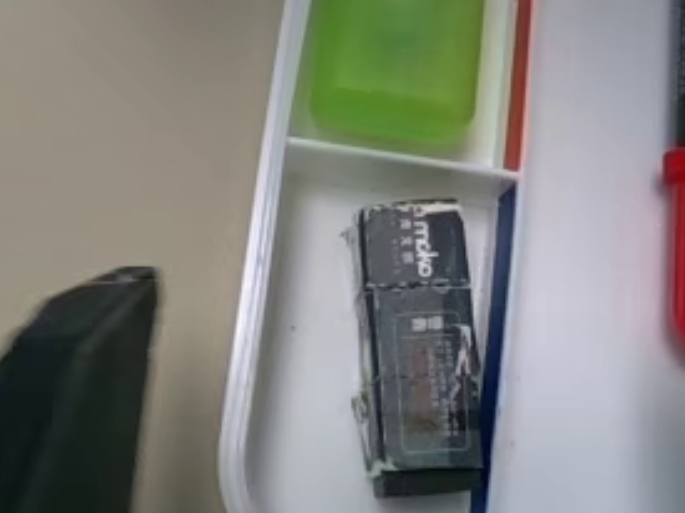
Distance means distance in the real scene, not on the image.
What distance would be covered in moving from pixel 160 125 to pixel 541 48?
0.212 feet

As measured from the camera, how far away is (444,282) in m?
0.145

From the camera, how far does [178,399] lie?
0.488ft

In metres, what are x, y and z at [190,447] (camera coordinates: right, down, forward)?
(-0.023, 0.028, 0.147)

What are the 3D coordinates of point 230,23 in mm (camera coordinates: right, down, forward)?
(-19, -39, 162)

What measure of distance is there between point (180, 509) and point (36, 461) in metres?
0.065

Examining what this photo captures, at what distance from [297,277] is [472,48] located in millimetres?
45

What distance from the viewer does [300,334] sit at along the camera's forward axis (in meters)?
0.151

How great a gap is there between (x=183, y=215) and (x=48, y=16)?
0.131 ft

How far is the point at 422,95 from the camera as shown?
151mm

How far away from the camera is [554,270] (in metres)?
0.157

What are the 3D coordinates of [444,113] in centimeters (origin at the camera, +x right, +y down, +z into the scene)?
(1.6, -2.2, 15.2)

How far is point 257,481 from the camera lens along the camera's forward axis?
14.5 cm

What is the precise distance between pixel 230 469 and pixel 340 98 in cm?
5.8

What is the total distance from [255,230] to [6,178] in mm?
40

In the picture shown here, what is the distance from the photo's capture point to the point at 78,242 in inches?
5.98

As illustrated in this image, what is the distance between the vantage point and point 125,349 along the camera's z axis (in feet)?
0.356

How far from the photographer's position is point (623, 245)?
15.9 centimetres
